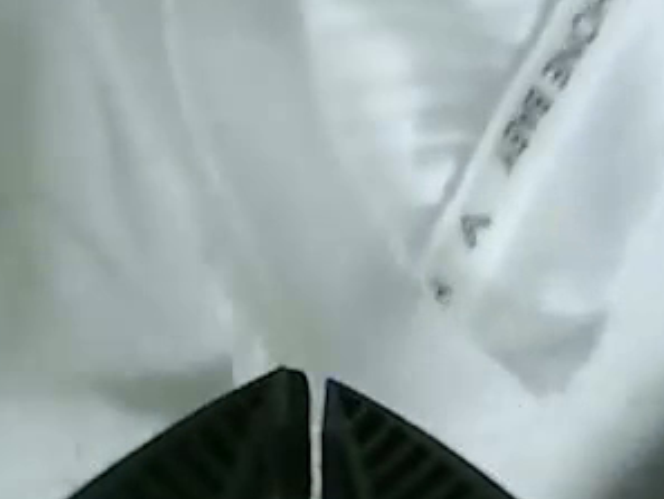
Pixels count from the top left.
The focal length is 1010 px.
The distance between the lens and the collar label @ (x=542, y=155) is 6.1 inches.
From the look of it, the point at (x=193, y=314) is 6.0 inches from the camera.
The point at (x=130, y=220) lies at roughly 5.8 inches from the camera.
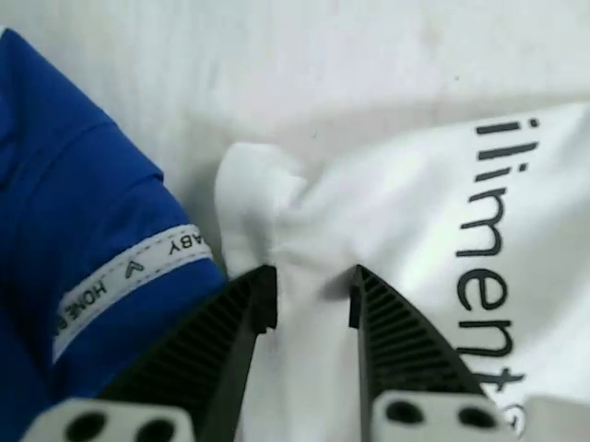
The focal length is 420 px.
The distance between the lens and the point at (x=483, y=225) is 5.4 inches.
From the look of it, the white shirt @ (x=415, y=212) is 5.3 inches from the camera.
The point at (x=123, y=303) lies at roughly 4.4 inches from the camera.
